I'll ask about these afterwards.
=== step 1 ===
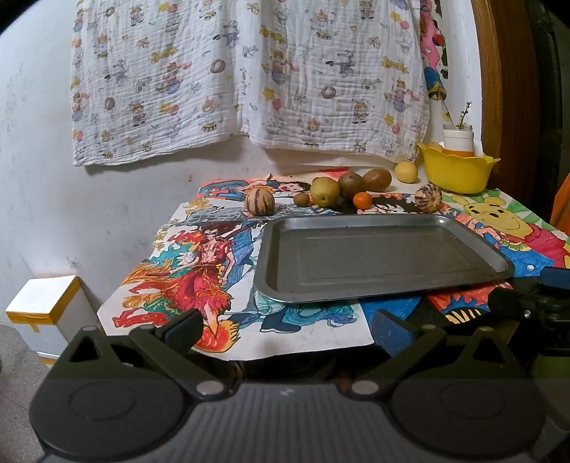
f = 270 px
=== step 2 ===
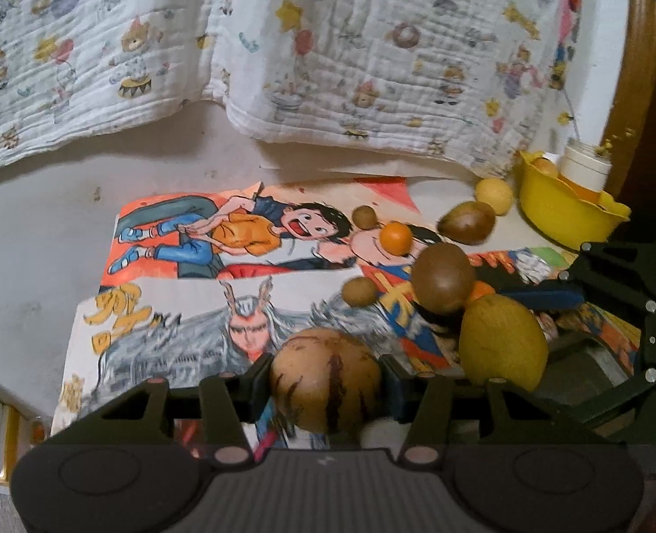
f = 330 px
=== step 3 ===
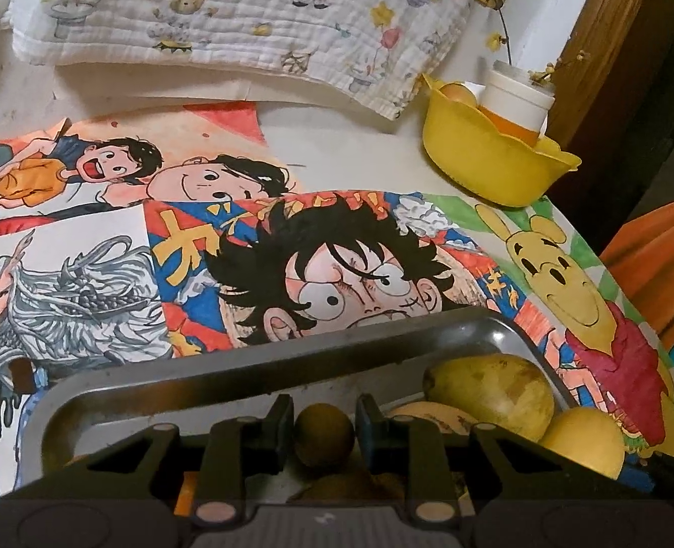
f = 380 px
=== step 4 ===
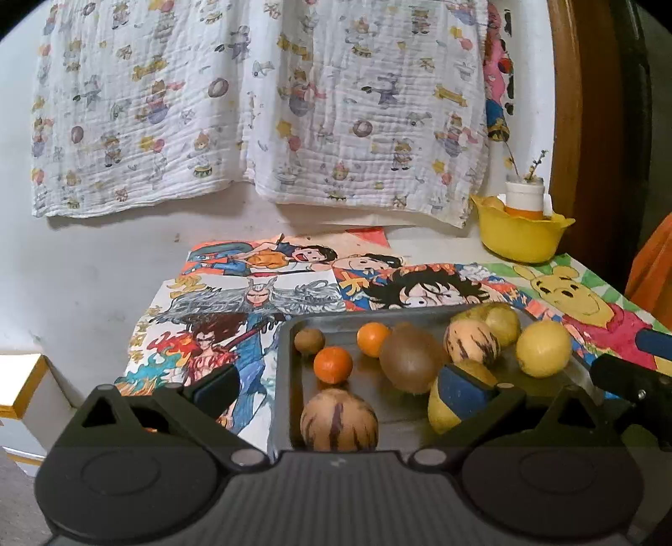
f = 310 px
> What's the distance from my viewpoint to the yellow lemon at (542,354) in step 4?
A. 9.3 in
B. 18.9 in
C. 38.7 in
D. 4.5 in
A
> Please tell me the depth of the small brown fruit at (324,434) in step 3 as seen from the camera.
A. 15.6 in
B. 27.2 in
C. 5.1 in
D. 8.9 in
C
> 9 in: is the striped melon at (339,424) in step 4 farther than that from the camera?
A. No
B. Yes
A
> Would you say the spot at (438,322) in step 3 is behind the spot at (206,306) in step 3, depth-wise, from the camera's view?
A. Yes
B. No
A
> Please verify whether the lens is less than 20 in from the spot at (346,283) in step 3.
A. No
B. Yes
B
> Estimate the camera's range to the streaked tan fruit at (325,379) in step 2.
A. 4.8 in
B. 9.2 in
A
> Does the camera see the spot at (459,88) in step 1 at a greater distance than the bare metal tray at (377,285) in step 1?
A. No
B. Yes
B
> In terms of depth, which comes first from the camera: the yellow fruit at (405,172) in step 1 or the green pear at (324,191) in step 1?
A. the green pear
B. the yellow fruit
A
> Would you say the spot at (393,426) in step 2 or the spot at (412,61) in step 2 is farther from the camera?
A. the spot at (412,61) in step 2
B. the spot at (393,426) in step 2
A
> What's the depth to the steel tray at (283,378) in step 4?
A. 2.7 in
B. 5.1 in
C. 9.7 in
C
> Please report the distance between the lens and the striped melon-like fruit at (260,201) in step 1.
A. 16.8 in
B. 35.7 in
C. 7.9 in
A
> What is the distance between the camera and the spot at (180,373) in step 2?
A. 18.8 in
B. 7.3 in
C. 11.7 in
B
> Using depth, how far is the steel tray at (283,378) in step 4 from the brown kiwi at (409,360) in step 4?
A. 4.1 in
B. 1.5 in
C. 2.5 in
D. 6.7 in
A
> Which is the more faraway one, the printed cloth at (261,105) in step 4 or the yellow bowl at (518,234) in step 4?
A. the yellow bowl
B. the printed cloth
A
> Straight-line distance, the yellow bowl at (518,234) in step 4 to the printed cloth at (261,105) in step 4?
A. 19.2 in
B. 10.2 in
A
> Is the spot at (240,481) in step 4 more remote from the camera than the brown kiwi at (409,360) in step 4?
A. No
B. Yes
A
